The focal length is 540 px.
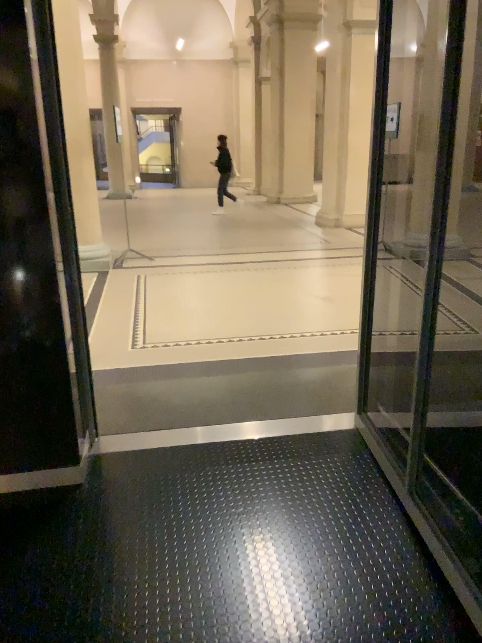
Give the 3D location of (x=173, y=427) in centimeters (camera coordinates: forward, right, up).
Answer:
(276, -34, -58)

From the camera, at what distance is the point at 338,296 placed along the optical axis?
4.92 meters

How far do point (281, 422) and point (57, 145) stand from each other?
1.70 metres

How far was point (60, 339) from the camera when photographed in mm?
2082

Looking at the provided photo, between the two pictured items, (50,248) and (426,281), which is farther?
(50,248)

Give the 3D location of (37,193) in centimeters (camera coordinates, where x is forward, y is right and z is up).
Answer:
(202, -76, 45)

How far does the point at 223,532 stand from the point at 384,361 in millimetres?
1802

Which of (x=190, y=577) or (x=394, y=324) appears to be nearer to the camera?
(x=190, y=577)

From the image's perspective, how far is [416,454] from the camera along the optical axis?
7.21 ft

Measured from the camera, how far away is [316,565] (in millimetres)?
1886

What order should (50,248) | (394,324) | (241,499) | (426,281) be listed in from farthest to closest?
(394,324)
(241,499)
(50,248)
(426,281)

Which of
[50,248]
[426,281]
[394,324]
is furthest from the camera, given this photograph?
[394,324]

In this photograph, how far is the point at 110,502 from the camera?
7.20 ft

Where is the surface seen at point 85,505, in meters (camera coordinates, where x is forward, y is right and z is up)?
(2.19, -0.63, -0.78)

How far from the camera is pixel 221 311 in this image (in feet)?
15.1

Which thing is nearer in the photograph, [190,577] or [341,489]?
[190,577]

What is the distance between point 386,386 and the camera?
120 inches

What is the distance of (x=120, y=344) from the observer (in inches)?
154

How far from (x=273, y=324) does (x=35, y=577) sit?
109 inches

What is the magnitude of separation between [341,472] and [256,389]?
3.05 feet

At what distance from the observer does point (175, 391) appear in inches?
125

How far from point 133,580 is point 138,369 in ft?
5.81

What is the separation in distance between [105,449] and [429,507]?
145 centimetres
